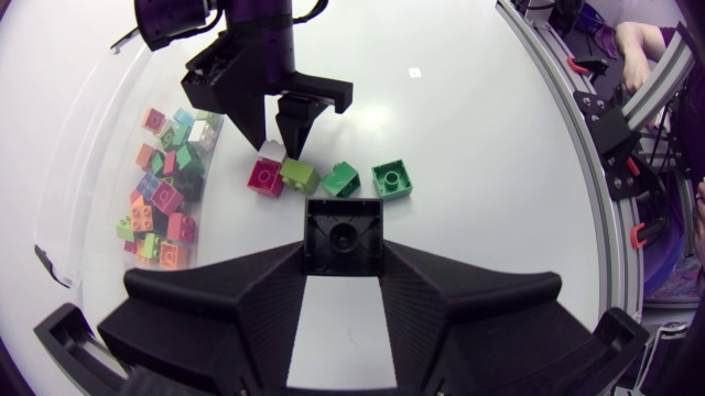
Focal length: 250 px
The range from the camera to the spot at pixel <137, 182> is one hundred sixty-eight millimetres.
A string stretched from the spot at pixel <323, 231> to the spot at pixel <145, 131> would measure two hundred one millimetres.
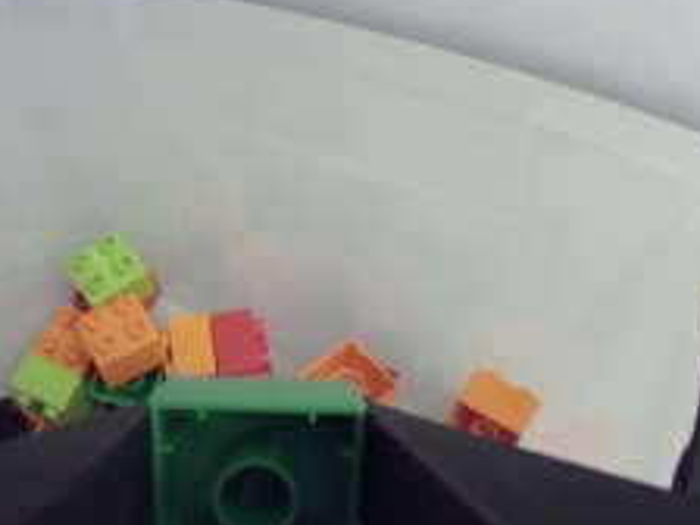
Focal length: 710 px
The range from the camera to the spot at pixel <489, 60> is four hundred eighty millimetres.
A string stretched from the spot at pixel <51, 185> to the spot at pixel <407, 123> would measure two hundred twenty-four millimetres.
